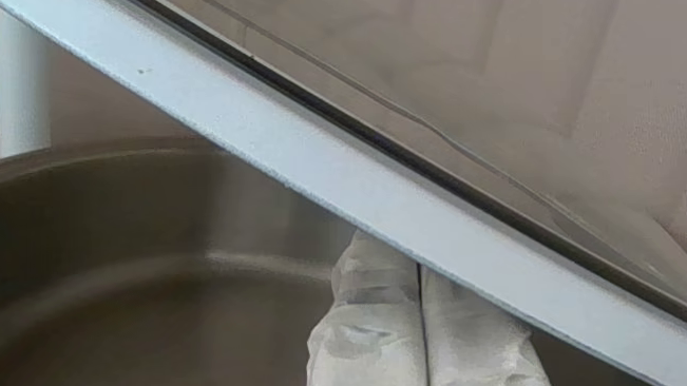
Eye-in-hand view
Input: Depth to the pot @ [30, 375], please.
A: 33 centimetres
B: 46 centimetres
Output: A
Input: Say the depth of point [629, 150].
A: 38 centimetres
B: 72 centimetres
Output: A
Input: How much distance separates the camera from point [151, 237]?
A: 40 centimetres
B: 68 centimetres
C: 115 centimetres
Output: A
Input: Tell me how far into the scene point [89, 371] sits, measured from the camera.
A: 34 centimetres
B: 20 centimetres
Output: A
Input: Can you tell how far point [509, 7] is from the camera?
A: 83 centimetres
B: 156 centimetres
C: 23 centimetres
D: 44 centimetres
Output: D
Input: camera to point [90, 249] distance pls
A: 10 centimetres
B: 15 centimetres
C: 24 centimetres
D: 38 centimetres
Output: D
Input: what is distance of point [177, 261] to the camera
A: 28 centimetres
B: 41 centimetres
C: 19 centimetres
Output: B
